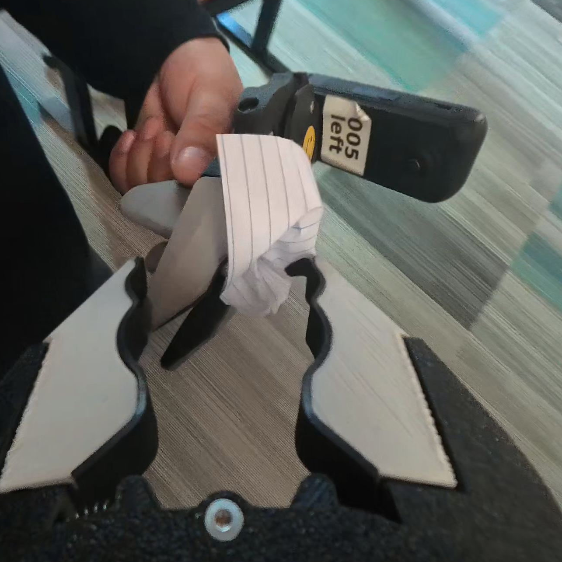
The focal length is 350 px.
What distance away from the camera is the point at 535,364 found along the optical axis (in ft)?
5.448

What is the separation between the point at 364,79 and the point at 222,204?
223.0 cm

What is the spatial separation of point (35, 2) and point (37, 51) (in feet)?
5.607

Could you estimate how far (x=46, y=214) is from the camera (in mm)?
225

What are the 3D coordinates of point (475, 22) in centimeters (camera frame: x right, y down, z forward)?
(124.2, -170.0, 264.5)

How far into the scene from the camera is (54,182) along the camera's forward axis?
23.9 cm

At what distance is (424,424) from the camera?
0.246 feet

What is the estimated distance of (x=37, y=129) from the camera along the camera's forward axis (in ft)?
4.177

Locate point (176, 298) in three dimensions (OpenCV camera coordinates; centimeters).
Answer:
(-3.9, 0.6, 12.2)

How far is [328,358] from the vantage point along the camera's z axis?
8.8cm

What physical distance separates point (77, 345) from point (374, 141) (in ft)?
0.592

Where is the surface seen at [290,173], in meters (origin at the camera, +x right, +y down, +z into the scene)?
(0.002, -0.039, 0.133)

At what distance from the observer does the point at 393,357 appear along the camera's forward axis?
92 millimetres

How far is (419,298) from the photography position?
5.206 feet

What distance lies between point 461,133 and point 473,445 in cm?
15.0

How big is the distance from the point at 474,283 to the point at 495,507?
1.843 metres

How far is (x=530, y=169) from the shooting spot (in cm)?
218.5
